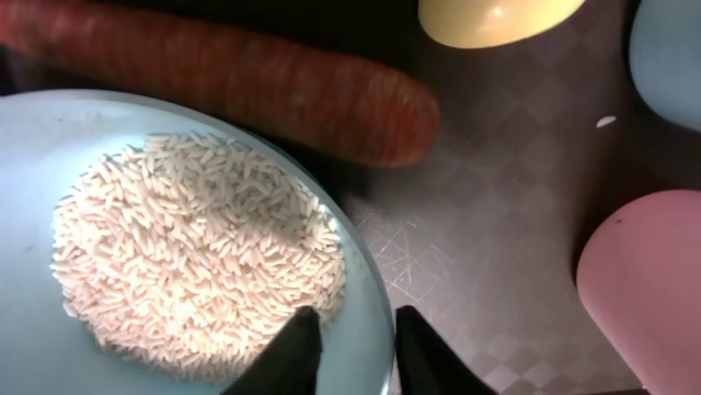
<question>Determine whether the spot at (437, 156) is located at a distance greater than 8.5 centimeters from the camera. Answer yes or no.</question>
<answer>yes</answer>
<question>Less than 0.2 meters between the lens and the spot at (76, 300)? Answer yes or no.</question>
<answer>yes</answer>
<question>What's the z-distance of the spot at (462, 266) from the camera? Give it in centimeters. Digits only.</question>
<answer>13.3</answer>
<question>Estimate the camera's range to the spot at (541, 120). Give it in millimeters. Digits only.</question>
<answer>116</answer>
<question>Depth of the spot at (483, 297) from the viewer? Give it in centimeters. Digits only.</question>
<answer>13.8</answer>
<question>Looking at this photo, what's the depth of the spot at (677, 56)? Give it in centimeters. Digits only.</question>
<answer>8.9</answer>
